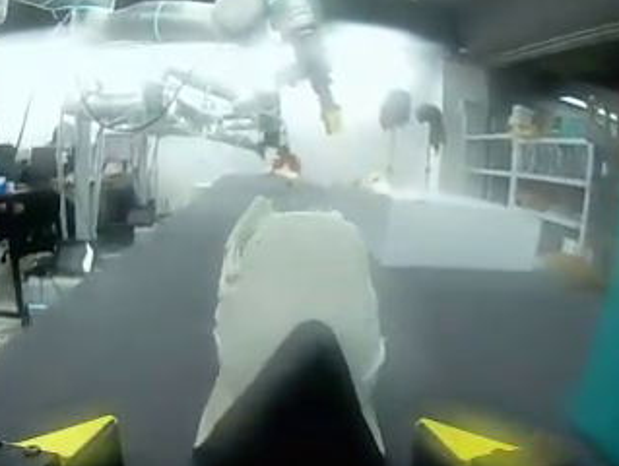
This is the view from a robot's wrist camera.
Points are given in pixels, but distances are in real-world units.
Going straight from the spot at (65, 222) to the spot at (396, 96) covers 13 feet.
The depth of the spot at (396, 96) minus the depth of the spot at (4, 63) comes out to 5 feet.
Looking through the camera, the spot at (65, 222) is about 7 feet away.
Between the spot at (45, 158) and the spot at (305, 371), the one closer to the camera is the spot at (305, 371).
